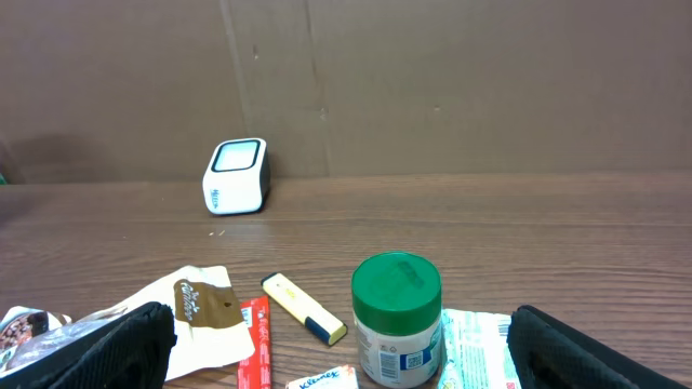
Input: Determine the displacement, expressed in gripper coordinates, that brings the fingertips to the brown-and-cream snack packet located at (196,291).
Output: left: 15.0 cm; down: 16.6 cm; forward: 20.7 cm
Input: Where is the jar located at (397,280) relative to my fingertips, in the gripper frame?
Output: right: 3.8 cm; down: 9.1 cm; forward: 13.2 cm
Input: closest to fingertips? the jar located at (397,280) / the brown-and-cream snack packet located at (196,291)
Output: jar
